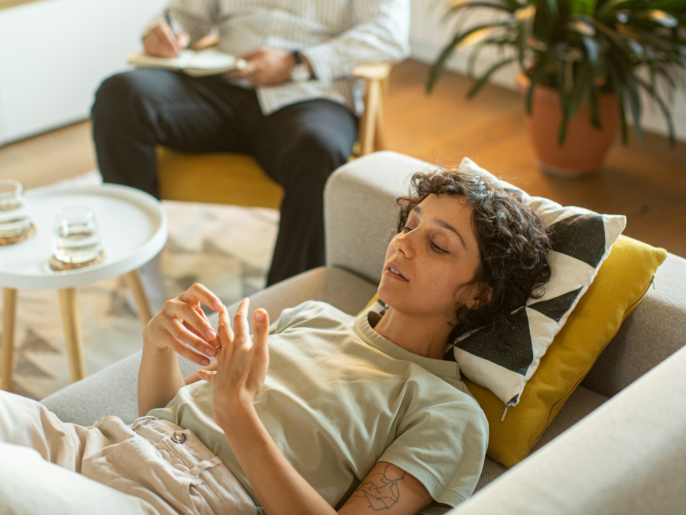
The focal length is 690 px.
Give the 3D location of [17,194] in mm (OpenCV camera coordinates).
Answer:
(-792, -152, 1664)

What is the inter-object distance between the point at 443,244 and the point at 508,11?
1.95 metres

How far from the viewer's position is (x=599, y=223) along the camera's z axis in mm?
1180

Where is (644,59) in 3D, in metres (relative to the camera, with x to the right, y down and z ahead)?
(1.11, -0.73, 2.56)

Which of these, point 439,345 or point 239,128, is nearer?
point 439,345

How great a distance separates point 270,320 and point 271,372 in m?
0.36

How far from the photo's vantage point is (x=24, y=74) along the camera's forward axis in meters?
3.03

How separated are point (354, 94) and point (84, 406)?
1411 millimetres

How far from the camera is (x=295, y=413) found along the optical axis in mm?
1043

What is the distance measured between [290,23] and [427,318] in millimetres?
1515

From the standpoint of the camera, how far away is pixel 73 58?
3183mm

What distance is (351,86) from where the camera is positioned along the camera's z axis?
7.45ft

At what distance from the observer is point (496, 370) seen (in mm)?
1148

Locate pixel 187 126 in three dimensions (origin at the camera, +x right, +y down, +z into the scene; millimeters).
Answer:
(-482, -403, 2121)

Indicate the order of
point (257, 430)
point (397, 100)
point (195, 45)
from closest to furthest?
point (257, 430) → point (195, 45) → point (397, 100)

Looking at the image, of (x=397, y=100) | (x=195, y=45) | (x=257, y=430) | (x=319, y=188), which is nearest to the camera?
(x=257, y=430)

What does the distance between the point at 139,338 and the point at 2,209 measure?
58 centimetres

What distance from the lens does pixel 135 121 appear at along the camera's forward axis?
2.03 m

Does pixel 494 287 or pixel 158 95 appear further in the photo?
pixel 158 95

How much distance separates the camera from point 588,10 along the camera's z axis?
8.40ft

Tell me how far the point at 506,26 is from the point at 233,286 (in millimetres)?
1525

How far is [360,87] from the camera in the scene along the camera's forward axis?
2335 millimetres

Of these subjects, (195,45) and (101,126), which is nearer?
(101,126)
